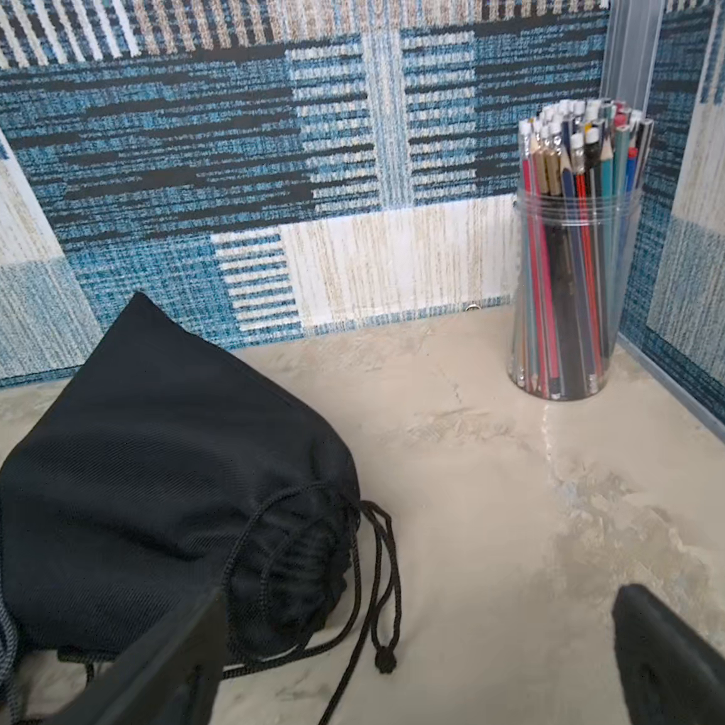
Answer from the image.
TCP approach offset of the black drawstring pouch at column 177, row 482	11 centimetres
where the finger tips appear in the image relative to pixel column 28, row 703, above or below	above
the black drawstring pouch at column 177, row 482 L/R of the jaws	left
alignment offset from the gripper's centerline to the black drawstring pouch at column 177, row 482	left by 13 centimetres / down by 6 centimetres
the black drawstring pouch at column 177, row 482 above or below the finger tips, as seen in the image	above
